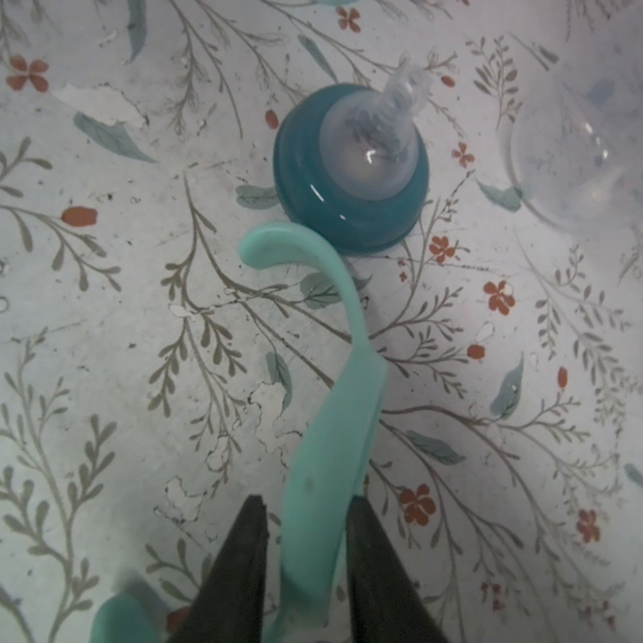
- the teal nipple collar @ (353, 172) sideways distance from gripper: Right 1.6 centimeters.
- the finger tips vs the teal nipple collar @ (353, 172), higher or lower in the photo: Lower.
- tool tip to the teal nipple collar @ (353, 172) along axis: 7.9 centimeters.
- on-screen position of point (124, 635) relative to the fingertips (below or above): Below.
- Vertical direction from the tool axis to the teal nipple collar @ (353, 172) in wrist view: Up.
